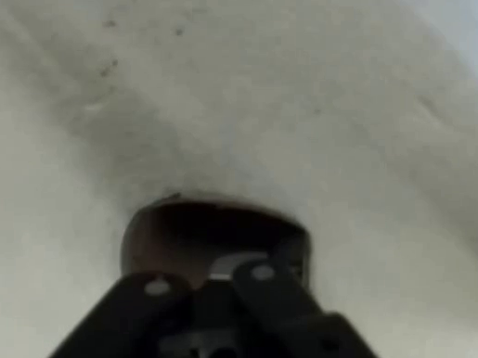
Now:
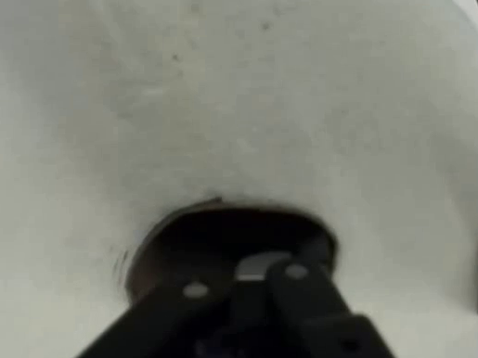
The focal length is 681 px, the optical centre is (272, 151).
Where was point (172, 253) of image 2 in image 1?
moved
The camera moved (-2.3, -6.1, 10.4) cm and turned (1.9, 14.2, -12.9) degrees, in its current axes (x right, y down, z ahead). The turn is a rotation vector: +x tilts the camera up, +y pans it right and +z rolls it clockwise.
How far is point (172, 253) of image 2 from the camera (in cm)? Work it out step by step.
In image 1: it moved, so can't triangulate
Depth ≈ 14.6 cm
